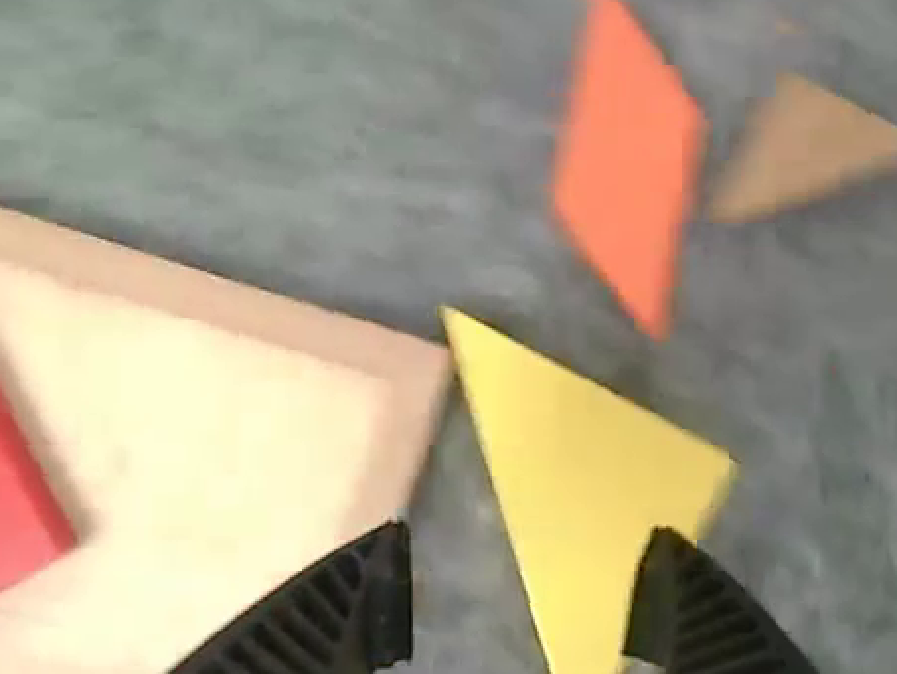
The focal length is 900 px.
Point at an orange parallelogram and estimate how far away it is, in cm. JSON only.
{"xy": [629, 151], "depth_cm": 18.6}
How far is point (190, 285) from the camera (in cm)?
18.5
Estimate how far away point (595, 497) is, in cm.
18.5
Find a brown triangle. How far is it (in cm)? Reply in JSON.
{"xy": [803, 147], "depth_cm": 19.1}
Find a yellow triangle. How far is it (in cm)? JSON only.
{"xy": [587, 483], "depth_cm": 18.5}
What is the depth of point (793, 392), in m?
0.193
